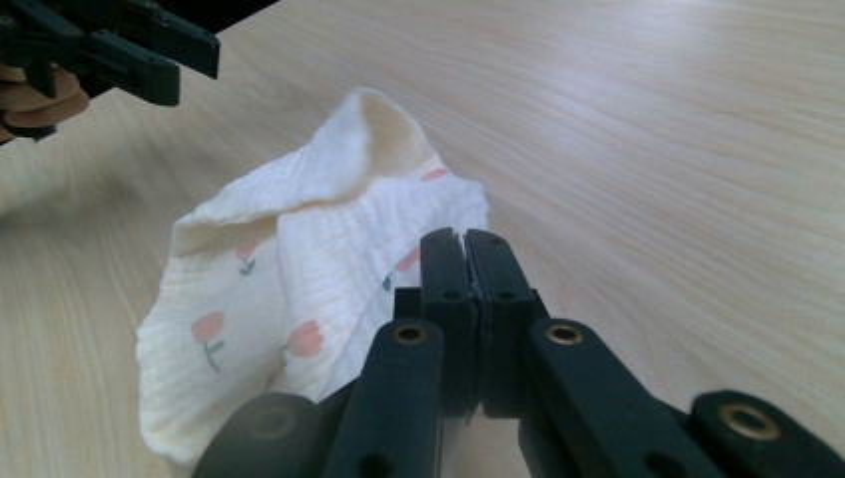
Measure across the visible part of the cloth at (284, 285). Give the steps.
Actual size: about 16.5 cm
Edge pixels: (140, 392), (445, 166)
Size in the image = sqrt((445 - 140)^2 + (392 - 166)^2) = 380 px
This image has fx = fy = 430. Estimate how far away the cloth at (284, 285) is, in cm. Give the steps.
Depth = focal length * actual size / size in the image = 430 * 16.5 / 380 = 18.7 cm
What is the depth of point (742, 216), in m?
0.199
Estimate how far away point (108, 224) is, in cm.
30.3
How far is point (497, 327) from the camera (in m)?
0.078
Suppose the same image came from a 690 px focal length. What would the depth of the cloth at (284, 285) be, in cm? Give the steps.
Depth = focal length * actual size / size in the image = 690 * 16.5 / 380 = 30.0 cm
